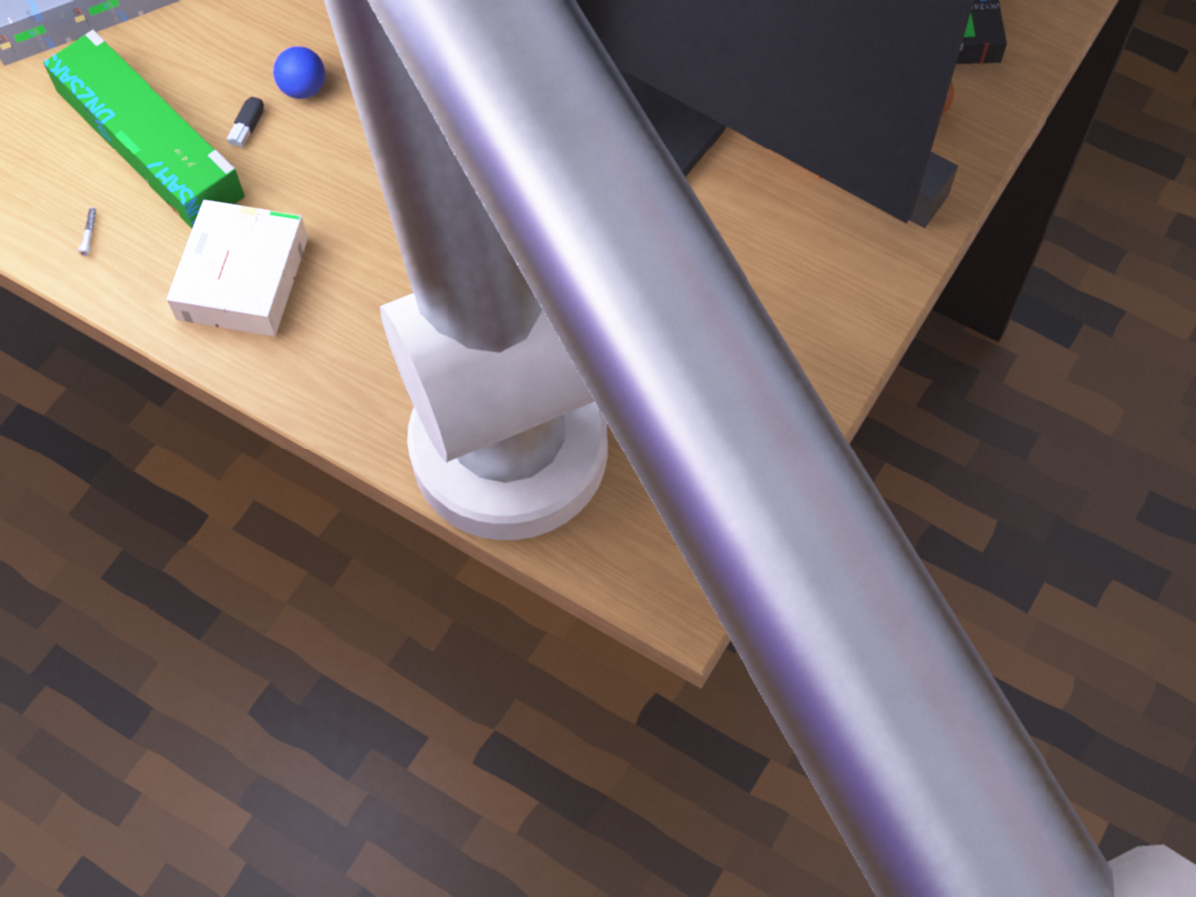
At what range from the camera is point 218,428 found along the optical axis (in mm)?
1889

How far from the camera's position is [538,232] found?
0.65m

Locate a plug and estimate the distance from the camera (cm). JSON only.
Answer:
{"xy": [246, 121], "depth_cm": 122.9}

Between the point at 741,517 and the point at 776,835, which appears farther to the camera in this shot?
the point at 776,835

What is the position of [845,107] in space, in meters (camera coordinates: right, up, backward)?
(0.157, 0.217, -1.018)

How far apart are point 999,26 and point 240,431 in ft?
3.35

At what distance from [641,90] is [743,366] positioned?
0.68 m

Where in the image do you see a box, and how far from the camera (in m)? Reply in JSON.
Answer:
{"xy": [238, 268], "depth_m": 1.149}

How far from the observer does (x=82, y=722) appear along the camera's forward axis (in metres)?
1.73

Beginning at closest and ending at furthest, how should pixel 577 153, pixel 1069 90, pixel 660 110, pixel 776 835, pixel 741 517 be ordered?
pixel 741 517 < pixel 577 153 < pixel 660 110 < pixel 1069 90 < pixel 776 835

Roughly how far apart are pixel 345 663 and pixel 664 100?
79.4 cm

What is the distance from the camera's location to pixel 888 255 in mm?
1184

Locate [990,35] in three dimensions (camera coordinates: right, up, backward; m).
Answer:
(0.305, 0.322, -1.247)

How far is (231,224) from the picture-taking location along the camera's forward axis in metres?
1.17

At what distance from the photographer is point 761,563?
1.941 ft

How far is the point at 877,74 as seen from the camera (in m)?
0.98

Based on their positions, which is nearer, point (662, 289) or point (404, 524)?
point (662, 289)

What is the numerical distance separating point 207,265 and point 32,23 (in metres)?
0.28

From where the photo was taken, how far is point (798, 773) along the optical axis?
5.566 ft
